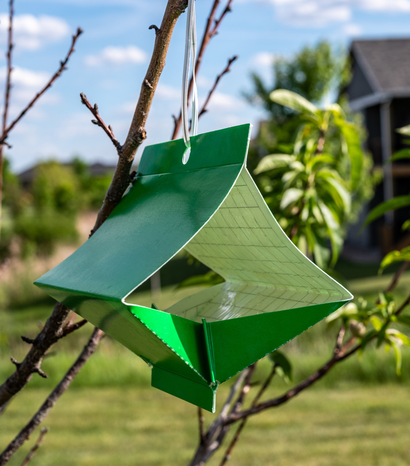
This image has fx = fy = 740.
**Do you know how wide the bare branch at (301,385) is? No need to be exact.**
approximately 0.01 meters

**Find the distance between the green leaf at (351,149) and the camera. No need to be exact.**
approximately 0.86 meters

**Estimate the camera's range to the bare branch at (301,385). No need to be exact.**
approximately 0.81 meters

